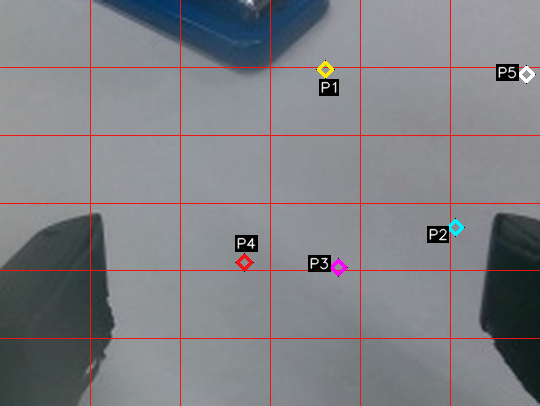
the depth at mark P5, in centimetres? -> 18.6
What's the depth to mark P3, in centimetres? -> 15.4
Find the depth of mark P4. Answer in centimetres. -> 15.7
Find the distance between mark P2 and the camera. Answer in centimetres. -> 15.8
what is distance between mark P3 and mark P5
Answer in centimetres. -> 9.4
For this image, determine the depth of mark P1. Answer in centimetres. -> 19.3
